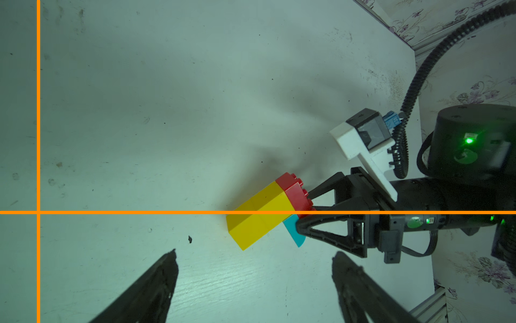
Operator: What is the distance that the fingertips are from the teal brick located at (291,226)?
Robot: 151mm
